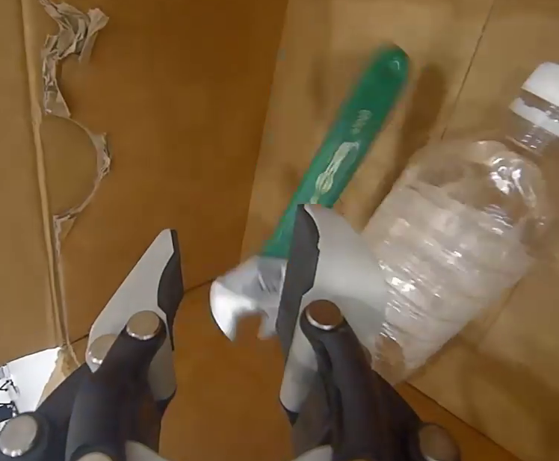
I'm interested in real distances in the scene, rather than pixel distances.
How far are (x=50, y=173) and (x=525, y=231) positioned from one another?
0.22 meters

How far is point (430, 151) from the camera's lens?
0.598 feet

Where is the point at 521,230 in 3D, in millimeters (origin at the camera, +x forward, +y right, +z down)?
(170, 109, 0)

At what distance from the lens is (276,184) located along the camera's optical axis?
0.26m

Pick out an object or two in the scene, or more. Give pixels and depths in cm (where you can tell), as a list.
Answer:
- wrench (347, 149)
- bottle (459, 217): 17.2 cm

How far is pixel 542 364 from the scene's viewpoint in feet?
0.60

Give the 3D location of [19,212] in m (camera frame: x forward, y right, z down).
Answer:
(0.156, -0.123, -0.009)

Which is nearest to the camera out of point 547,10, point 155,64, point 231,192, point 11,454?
point 11,454

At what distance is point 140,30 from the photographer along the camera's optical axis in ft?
0.54

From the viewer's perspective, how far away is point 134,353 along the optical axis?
0.240ft

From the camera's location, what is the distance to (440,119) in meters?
0.18

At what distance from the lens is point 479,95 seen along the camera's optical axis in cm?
17.0

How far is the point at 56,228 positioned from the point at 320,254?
0.15 meters

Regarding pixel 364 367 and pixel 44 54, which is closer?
pixel 364 367

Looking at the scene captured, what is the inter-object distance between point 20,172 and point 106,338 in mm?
117

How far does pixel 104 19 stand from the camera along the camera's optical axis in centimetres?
14.9

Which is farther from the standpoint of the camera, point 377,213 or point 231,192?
point 231,192

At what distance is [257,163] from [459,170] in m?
0.14
